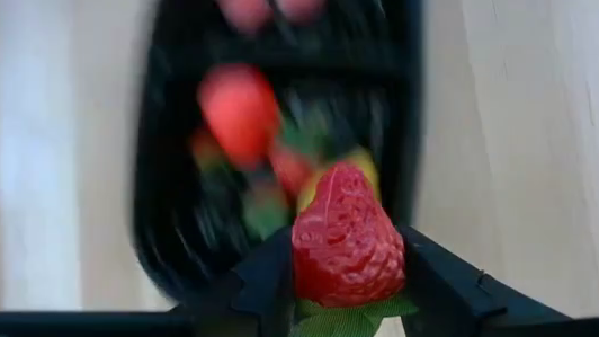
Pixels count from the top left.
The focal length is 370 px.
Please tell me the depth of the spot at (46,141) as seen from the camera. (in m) That's 0.262 m.
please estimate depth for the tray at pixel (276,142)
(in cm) About 20.1 cm from the camera.
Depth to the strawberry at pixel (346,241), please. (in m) Approximately 0.082 m.
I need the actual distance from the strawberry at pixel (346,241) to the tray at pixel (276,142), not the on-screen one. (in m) Around 0.125 m, point to point.
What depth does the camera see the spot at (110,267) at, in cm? Somewhere near 23.9 cm.
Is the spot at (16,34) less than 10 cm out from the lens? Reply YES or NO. NO
